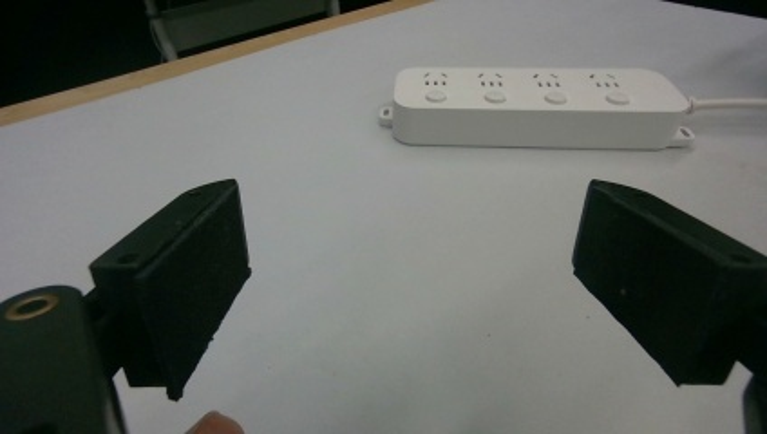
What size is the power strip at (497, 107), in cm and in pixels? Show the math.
Actual span ~ 22.6 cm
Opposite edges: (382, 107), (688, 109)
Apparent span = sqrt((688 - 382)**2 + (109 - 107)**2) = 306 px
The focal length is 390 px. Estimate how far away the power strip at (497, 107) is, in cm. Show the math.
Distance = focal length * actual span / apparent span = 390 * 22.6 / 306 = 28.8 cm
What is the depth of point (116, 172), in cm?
29.5
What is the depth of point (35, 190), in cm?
28.3
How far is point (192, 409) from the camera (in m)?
0.165
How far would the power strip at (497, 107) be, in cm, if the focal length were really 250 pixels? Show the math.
Distance = focal length * actual span / apparent span = 250 * 22.6 / 306 = 18.5 cm
